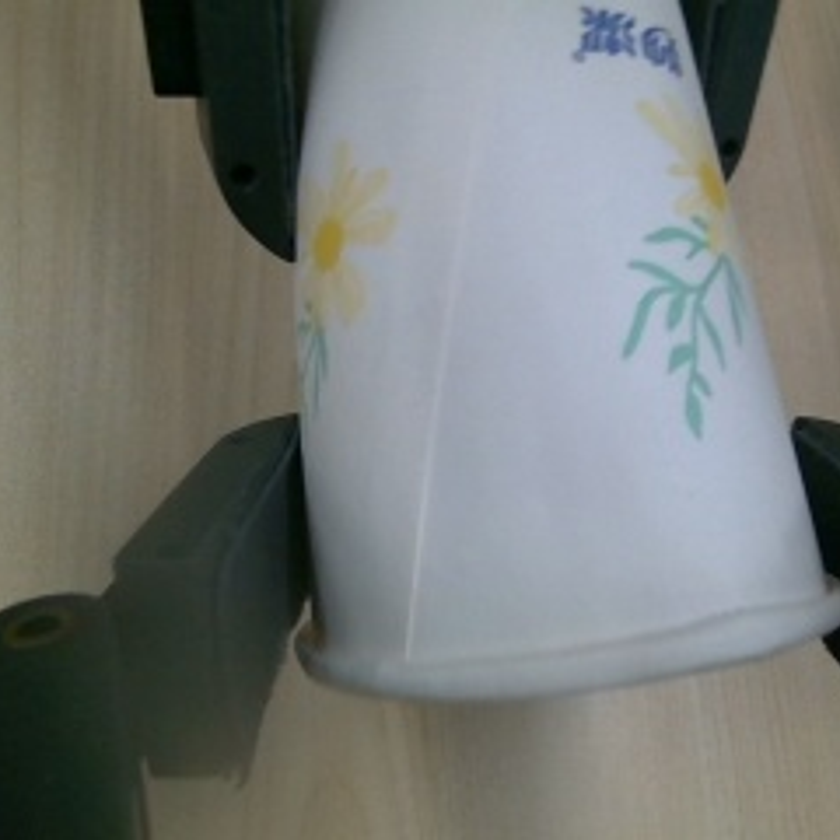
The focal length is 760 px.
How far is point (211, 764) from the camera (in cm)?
6.2
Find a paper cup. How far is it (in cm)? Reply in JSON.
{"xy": [565, 533], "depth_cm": 5.8}
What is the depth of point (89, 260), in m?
0.15
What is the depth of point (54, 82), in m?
0.16
